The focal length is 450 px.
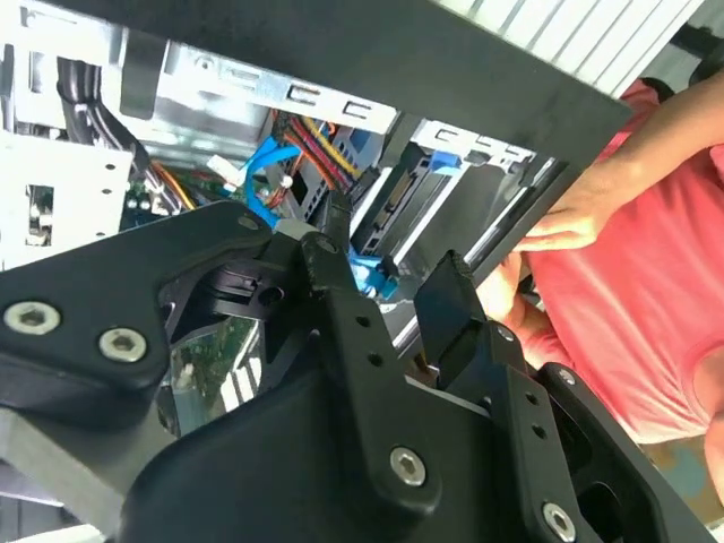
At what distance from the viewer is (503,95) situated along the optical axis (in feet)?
0.59

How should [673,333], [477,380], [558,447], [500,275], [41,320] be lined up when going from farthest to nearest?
1. [673,333]
2. [500,275]
3. [477,380]
4. [558,447]
5. [41,320]

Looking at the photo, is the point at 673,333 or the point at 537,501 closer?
the point at 537,501

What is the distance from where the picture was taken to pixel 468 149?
0.22 m

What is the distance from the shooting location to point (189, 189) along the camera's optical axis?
283 millimetres

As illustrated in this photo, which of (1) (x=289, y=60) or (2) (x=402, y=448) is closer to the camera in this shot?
(2) (x=402, y=448)

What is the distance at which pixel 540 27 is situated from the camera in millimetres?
381

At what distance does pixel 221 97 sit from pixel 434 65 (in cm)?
20.8

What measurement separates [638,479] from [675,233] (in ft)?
2.27

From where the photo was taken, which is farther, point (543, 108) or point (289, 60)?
point (543, 108)

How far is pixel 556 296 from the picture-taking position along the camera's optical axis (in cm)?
78.8

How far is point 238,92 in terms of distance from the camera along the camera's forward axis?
13.9 centimetres

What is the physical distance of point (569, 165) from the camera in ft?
0.78

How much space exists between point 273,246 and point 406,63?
0.08 meters

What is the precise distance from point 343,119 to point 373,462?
0.424 feet

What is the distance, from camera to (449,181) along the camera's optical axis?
0.782 ft

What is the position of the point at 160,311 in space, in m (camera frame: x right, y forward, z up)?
(-0.034, 0.075, -0.007)

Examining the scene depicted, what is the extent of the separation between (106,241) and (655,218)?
30.15 inches

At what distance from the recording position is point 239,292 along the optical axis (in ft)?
0.38

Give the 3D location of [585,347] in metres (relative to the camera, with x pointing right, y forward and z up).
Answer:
(0.389, 0.770, -0.137)

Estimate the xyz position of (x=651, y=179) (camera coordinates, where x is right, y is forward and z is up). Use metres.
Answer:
(0.364, 0.555, 0.112)

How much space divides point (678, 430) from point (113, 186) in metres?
0.89

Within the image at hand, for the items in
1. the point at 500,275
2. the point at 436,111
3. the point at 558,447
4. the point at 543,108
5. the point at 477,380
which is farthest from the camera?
the point at 500,275
